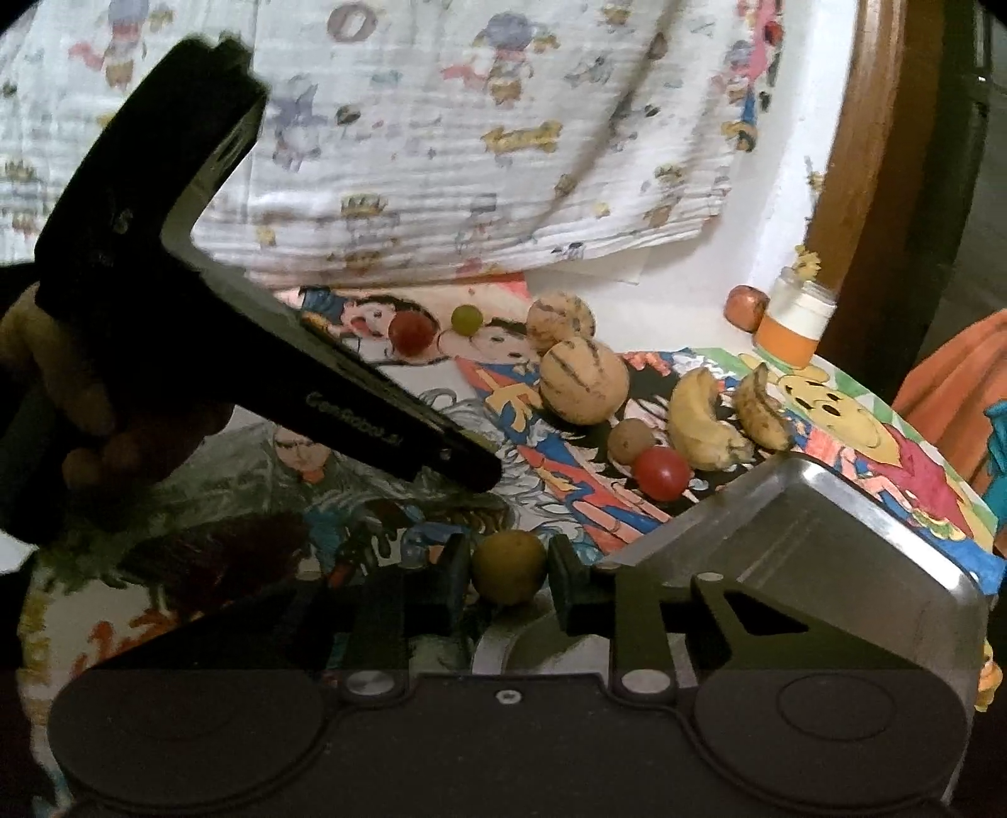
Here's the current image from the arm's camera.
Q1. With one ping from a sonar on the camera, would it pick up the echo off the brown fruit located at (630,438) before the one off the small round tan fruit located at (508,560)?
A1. no

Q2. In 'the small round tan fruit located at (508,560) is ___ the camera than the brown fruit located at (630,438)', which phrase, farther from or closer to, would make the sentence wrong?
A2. farther from

